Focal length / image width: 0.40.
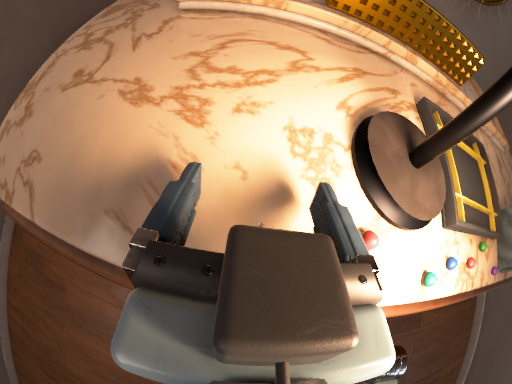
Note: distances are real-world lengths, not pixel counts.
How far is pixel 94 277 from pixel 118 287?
0.512 ft

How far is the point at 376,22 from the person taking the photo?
0.336m

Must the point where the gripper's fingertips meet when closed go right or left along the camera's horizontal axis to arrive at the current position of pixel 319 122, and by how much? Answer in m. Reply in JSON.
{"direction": "right", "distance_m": 0.073}

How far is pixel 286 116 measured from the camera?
220 mm

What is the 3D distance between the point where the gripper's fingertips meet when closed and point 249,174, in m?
0.036

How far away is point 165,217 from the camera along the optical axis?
94 millimetres

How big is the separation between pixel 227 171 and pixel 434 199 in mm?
246

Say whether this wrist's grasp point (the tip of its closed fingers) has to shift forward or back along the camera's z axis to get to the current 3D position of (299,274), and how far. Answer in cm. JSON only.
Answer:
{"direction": "back", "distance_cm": 11.3}

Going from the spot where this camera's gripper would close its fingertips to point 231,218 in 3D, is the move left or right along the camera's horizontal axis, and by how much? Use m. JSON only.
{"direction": "left", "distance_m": 0.024}

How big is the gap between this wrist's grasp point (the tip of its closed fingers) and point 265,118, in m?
0.096

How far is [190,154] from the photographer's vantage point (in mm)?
190

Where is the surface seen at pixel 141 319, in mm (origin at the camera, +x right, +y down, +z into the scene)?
(-33, 37, 44)

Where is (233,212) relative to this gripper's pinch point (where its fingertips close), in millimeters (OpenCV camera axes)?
(-22, 22, 19)

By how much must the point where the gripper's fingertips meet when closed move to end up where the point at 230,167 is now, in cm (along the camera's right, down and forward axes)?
(-2.7, -1.9, 3.2)

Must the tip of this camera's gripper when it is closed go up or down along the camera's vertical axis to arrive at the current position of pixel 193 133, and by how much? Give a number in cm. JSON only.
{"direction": "up", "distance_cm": 5.7}

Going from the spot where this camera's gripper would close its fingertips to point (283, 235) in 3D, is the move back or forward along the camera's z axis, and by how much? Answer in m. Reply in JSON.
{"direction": "back", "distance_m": 0.103}

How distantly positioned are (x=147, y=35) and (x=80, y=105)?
0.184 metres

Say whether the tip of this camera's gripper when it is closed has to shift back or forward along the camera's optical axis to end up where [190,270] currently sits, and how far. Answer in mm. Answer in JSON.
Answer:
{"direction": "back", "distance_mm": 95}

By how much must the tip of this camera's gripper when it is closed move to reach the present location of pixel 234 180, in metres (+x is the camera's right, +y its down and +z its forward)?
(-0.022, -0.007, 0.029)

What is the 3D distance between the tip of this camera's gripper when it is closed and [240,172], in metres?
0.039
